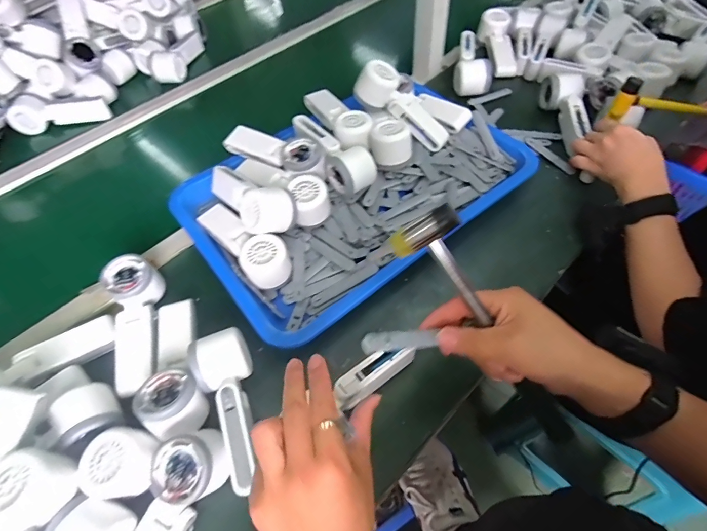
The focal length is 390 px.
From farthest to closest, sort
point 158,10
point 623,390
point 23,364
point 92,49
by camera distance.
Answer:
point 158,10
point 92,49
point 23,364
point 623,390

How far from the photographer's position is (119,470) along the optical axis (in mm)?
353

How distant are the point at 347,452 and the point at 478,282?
1.086ft

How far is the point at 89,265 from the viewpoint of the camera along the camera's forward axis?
853 millimetres

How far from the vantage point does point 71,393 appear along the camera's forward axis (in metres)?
0.398

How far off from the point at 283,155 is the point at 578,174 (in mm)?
441

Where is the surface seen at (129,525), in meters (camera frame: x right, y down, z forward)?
(-0.204, 0.236, 0.354)

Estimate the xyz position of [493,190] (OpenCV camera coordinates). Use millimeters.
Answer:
(197, -106, 550)

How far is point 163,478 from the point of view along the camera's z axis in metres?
0.351

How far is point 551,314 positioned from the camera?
33.5cm

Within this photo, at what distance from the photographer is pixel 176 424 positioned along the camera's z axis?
38.6 cm

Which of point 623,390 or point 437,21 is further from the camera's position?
point 437,21

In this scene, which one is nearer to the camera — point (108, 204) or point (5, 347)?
point (5, 347)

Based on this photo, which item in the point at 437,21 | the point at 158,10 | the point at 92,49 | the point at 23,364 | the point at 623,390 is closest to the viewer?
the point at 623,390

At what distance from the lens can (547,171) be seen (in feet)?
1.987

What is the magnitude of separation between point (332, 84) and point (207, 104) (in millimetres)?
532

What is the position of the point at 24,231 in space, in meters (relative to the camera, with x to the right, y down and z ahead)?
(-0.647, -0.066, 0.764)

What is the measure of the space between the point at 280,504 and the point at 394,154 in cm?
46.4

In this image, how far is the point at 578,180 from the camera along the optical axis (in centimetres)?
59.0

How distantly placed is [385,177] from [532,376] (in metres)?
0.362

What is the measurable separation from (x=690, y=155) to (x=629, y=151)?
86.6cm

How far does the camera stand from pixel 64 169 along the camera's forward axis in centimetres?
85.7

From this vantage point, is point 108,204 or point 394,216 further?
point 108,204
